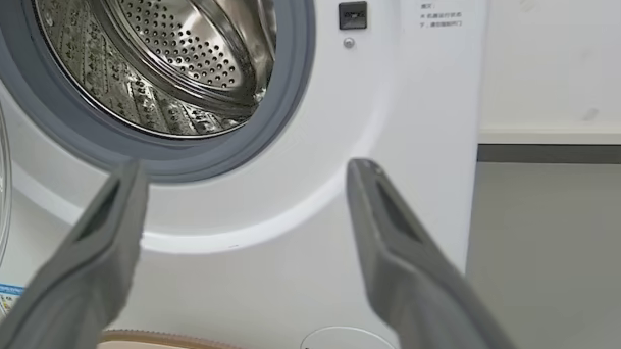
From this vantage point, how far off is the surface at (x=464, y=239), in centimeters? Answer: It's roughly 49.4 centimeters from the lens.
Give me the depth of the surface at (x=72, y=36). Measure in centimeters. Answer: The depth is 73.9 centimeters.
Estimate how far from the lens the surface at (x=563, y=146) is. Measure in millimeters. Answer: Close to 1063 millimeters.
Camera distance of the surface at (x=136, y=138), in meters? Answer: Depth: 0.561 meters.
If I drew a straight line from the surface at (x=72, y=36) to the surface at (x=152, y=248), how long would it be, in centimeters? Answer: Close to 40.2 centimeters.
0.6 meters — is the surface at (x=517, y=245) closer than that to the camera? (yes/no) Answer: no
